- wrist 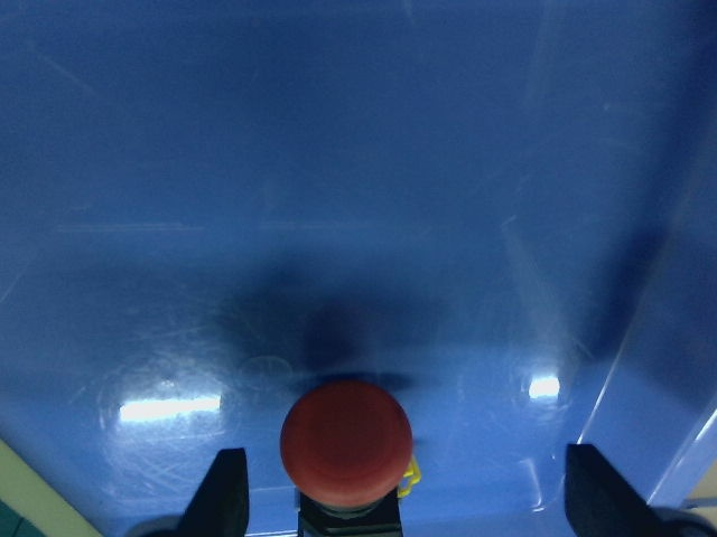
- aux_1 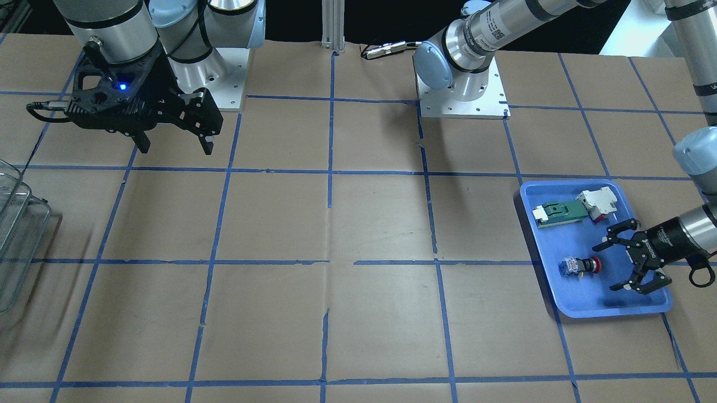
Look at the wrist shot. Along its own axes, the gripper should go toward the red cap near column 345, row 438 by 0.7 in to the left and 0.4 in up.
